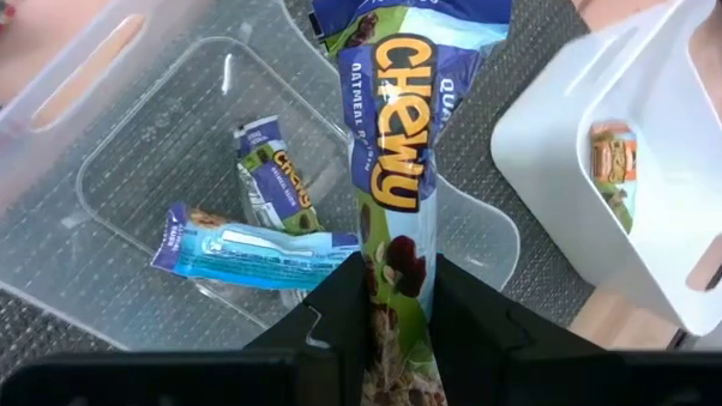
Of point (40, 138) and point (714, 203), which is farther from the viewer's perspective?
point (714, 203)

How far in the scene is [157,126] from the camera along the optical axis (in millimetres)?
198

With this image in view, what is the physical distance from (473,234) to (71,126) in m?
0.212

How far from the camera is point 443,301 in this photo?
8.1cm

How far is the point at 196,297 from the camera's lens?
0.715 ft

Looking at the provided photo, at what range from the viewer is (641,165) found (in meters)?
0.318

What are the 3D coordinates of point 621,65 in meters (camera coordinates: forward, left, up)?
(0.204, -0.139, 0.073)

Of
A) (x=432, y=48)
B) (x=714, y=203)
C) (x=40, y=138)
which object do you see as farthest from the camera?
(x=714, y=203)

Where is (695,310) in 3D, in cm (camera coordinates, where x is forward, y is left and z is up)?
(26.9, -23.4, -7.6)

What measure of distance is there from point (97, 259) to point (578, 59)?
0.308 m

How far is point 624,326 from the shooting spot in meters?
0.357

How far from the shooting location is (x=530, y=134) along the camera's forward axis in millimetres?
237

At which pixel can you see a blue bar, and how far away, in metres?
(401, 150), 0.073 metres

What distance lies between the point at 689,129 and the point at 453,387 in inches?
12.92

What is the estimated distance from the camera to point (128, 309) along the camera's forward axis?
207 millimetres

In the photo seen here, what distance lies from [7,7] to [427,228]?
211 mm

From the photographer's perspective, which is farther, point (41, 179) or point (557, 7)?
point (557, 7)

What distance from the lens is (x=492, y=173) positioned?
28.0 centimetres
